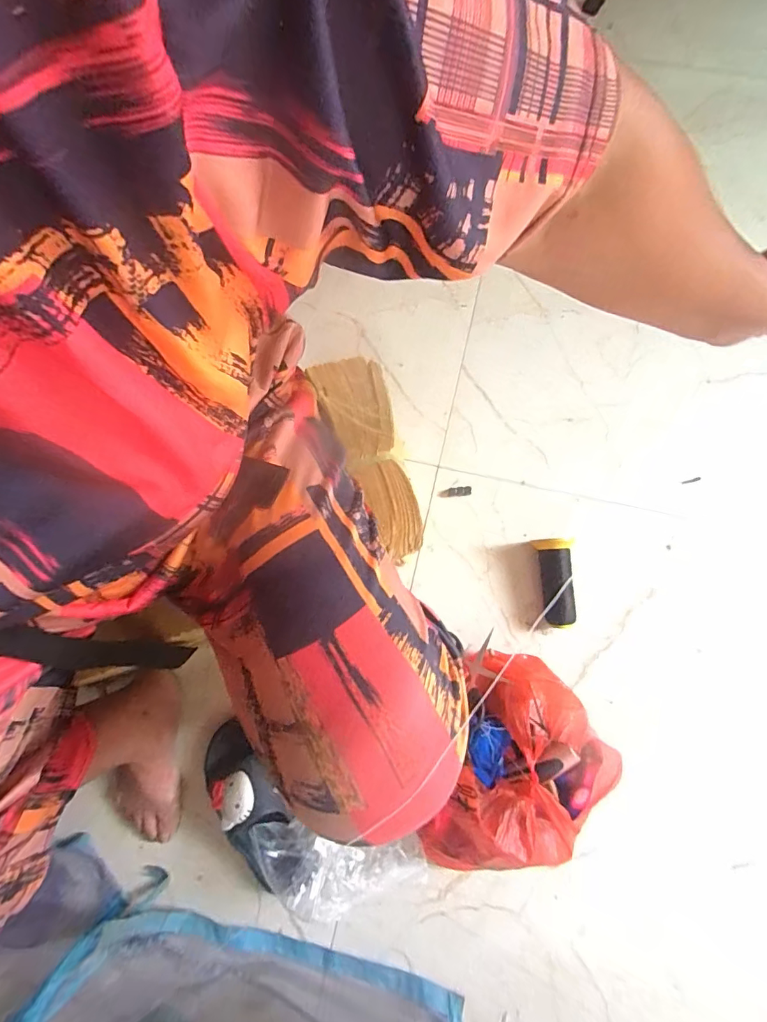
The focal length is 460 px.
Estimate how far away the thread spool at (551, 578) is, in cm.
64.7
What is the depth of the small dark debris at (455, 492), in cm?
70.9
